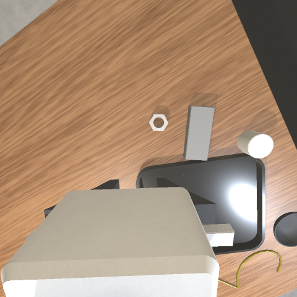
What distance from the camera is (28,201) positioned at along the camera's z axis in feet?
1.578

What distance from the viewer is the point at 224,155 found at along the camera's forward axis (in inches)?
17.06

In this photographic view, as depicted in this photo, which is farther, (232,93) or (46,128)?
(46,128)

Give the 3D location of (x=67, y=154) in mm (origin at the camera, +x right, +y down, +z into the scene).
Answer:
(-202, 15, 446)

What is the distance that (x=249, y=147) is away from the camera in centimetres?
37.4

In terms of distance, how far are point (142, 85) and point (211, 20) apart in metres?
0.196

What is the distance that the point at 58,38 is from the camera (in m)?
0.383

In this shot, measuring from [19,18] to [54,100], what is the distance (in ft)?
3.289

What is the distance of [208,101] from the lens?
40.5 centimetres

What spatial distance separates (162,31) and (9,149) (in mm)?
460

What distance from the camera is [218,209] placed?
0.467 meters

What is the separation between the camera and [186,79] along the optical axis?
395mm

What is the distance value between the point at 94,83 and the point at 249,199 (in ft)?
1.598

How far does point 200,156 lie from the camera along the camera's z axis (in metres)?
0.404

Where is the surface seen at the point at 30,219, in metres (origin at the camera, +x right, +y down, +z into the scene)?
(-0.326, 0.197, 0.494)
